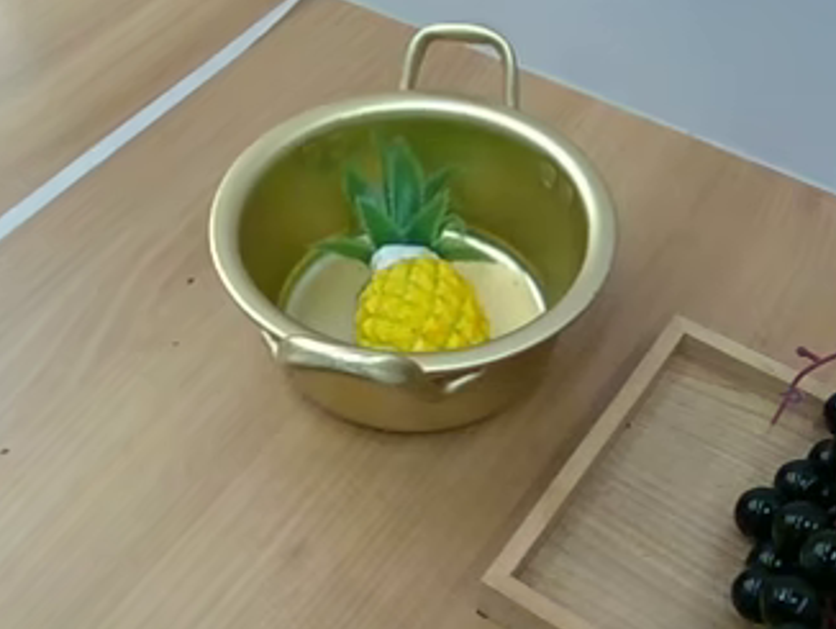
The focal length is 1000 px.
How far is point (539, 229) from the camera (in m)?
0.46
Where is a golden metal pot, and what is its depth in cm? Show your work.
Location: (529, 191)
Endpoints: (327, 107), (522, 393)
Size in pixels = √((522 − 327)² + (393 − 107)²) = 346 px
Physical size ≈ 15.8 cm
Distance from the camera = focal length × physical size ÷ size in pixels = 1000 × 15.8 ÷ 346 = 45.7 cm
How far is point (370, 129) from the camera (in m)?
0.46
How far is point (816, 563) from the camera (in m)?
0.33
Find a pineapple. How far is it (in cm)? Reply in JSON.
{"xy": [419, 306], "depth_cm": 39.5}
